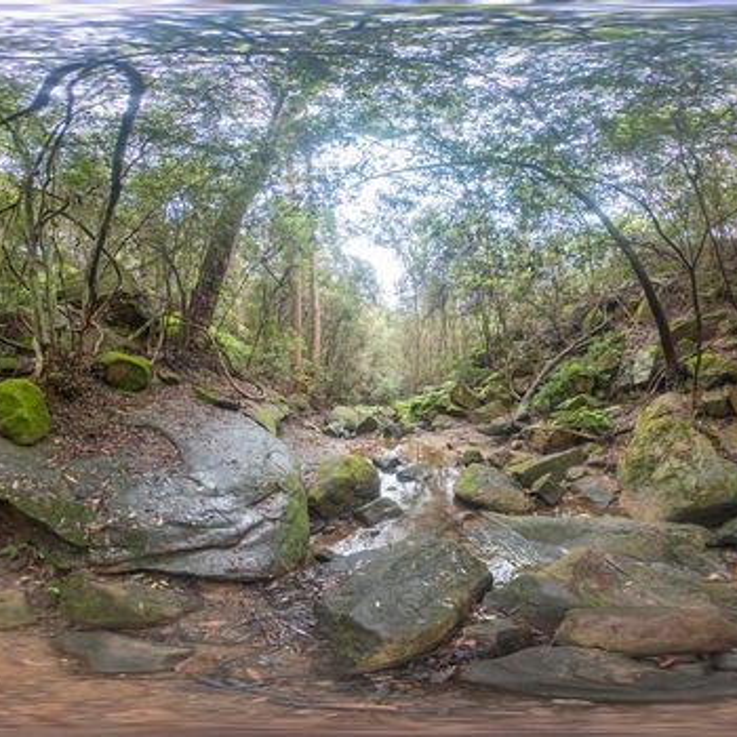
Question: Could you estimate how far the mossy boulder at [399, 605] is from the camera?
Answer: 489.2 cm

